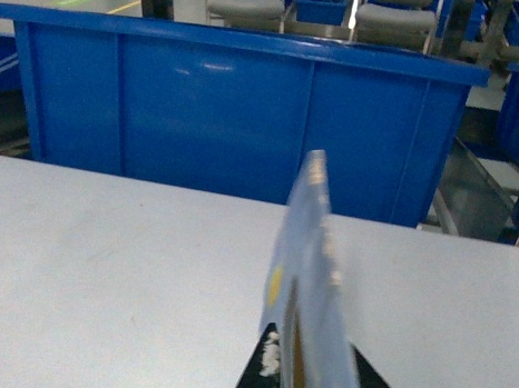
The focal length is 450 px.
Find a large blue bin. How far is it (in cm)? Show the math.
Location: (195, 107)
Endpoints: (21, 72), (449, 146)
Span in pixels = √((449 - 21)² + (146 - 72)²) = 434 px
True span ≈ 43.4 cm
Depth = focal length · true span / span in pixels = 450 · 43.4 / 434 = 45.0 cm
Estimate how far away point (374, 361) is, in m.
0.264
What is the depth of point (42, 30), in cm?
43.6
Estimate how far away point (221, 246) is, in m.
0.342
